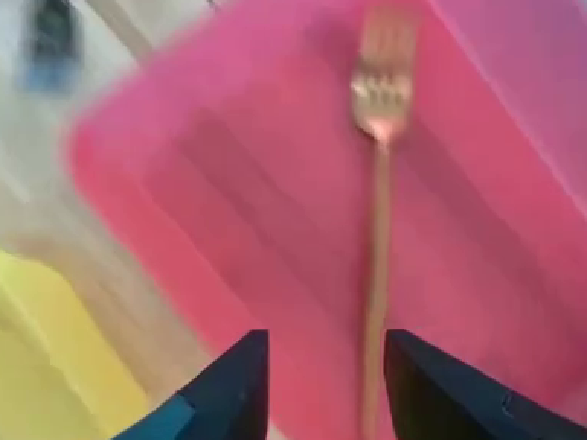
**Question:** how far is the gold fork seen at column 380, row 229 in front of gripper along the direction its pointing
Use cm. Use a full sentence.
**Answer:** Ignoring sideways offset, the gold fork seen at column 380, row 229 is ahead of the fingertips along the gripper's axis by 14.8 cm.

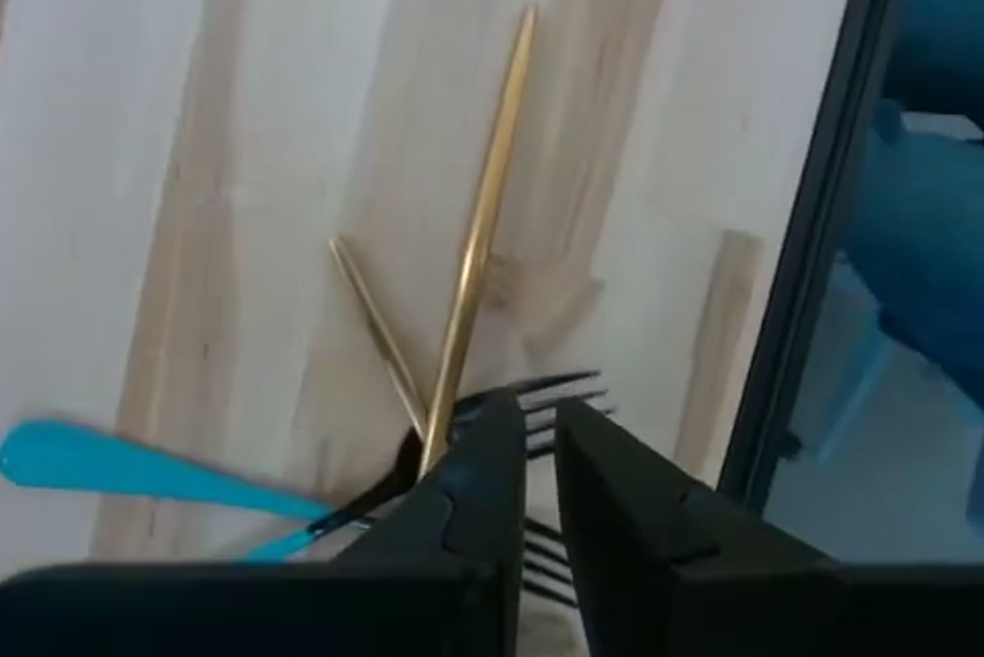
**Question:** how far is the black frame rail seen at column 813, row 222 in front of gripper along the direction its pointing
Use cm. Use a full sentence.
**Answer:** Ignoring sideways offset, the black frame rail seen at column 813, row 222 is ahead of the fingertips along the gripper's axis by 11.6 cm.

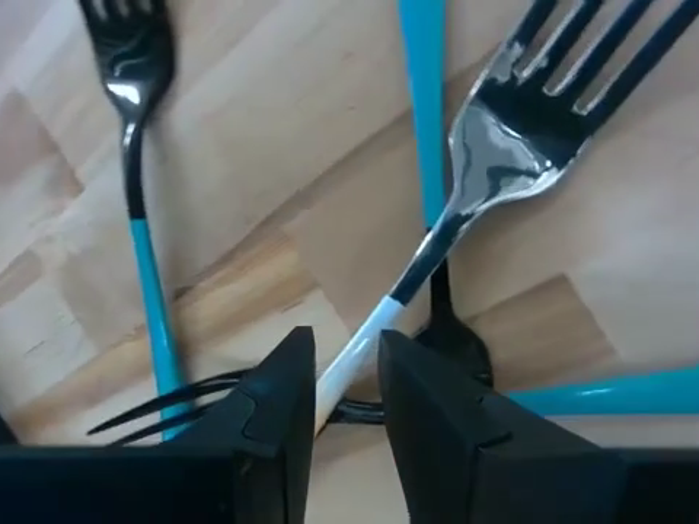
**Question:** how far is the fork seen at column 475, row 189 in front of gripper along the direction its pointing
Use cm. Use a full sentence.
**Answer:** Ignoring sideways offset, the fork seen at column 475, row 189 is ahead of the fingertips along the gripper's axis by 0.8 cm.

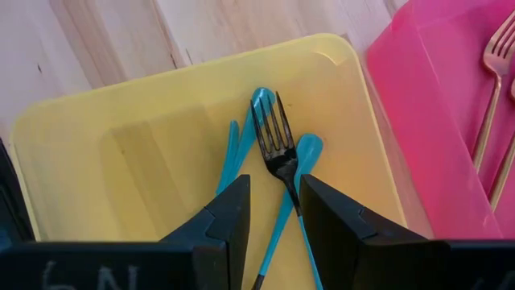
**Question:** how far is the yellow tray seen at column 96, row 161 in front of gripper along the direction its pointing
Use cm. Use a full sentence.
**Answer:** Ignoring sideways offset, the yellow tray seen at column 96, row 161 is ahead of the fingertips along the gripper's axis by 8.0 cm.

